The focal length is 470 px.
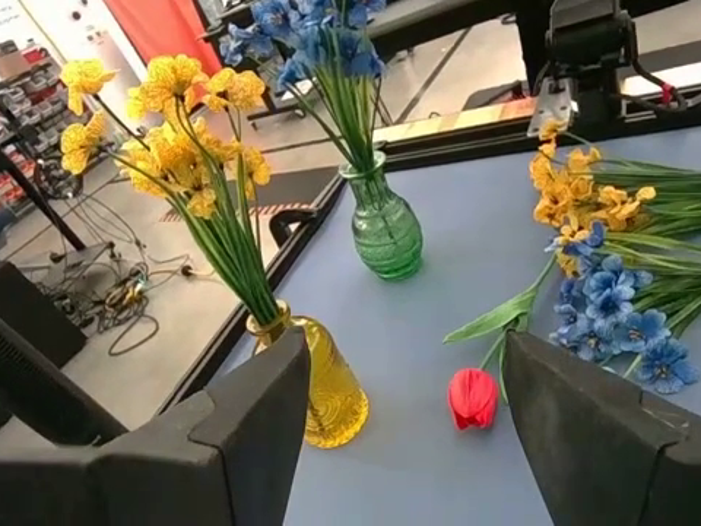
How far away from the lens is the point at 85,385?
2.236 metres

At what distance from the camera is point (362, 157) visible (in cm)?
44.1

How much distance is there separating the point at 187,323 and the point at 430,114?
6.529 feet

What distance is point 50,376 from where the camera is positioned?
1170mm

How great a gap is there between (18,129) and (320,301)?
9.892ft

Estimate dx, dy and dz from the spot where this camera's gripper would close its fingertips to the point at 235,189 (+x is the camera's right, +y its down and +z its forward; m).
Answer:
(-0.085, -0.066, 0.189)

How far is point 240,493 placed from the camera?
6.4cm

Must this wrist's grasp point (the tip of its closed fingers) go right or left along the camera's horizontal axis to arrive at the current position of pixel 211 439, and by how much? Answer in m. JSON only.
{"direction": "left", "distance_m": 0.031}

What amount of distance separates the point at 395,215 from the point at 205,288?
2169 mm

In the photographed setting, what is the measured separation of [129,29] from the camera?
462.0 cm

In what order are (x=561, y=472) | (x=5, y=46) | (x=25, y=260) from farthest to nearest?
1. (x=5, y=46)
2. (x=25, y=260)
3. (x=561, y=472)

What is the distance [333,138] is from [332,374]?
0.682 feet

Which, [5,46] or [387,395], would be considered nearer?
[387,395]

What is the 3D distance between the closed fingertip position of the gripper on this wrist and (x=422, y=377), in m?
0.306

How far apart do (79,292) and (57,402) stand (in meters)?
2.075

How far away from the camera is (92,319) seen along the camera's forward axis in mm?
2719

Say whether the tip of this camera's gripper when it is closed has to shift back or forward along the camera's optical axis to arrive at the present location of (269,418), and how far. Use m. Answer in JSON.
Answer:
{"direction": "back", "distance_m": 0.034}

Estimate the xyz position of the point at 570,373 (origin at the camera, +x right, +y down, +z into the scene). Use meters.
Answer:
(0.038, 0.019, 0.080)

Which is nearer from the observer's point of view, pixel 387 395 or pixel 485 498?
pixel 485 498

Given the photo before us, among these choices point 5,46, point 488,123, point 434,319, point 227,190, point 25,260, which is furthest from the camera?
point 5,46

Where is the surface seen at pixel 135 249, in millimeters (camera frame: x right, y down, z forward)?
(-1457, -93, 3242)

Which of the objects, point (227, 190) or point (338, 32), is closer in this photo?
point (227, 190)

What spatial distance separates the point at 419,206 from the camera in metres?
0.619

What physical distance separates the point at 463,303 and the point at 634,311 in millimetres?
148

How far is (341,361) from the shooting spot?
1.203ft

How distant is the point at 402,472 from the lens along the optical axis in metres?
0.340

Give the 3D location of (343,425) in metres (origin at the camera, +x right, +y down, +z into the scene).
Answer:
(-0.005, 0.129, 0.375)
